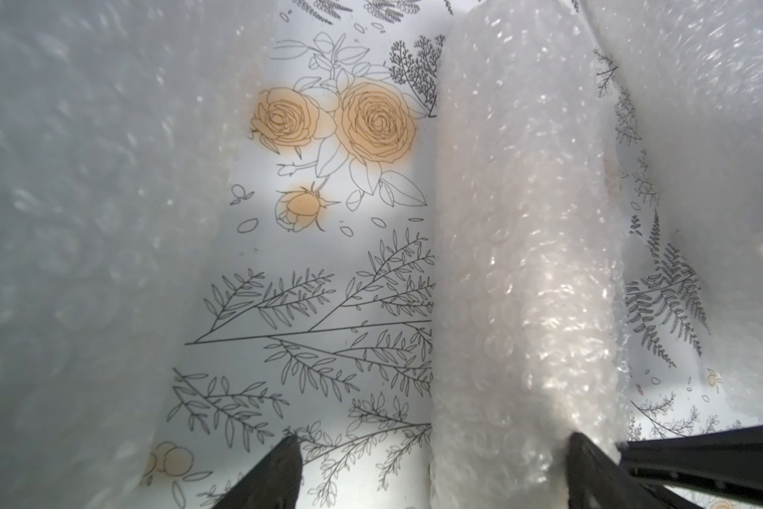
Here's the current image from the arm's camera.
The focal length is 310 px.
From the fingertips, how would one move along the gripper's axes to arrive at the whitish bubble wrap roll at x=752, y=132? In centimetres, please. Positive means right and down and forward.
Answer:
[+17.1, -7.7, +11.4]
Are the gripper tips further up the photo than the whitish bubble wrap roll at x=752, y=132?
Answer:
no
